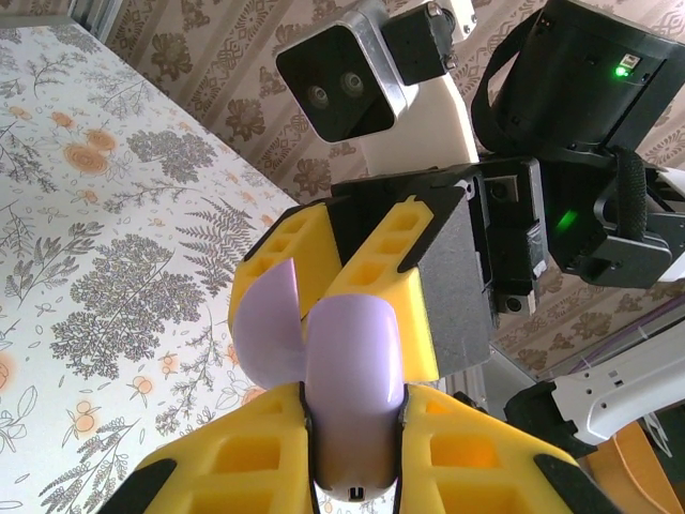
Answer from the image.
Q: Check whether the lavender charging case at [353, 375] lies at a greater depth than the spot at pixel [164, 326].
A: no
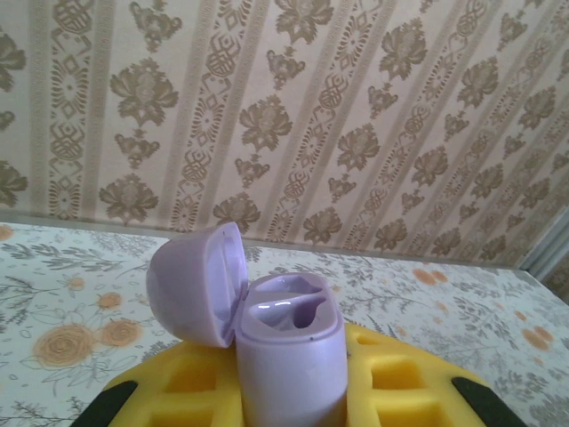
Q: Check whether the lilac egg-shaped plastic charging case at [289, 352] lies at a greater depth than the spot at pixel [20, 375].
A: no
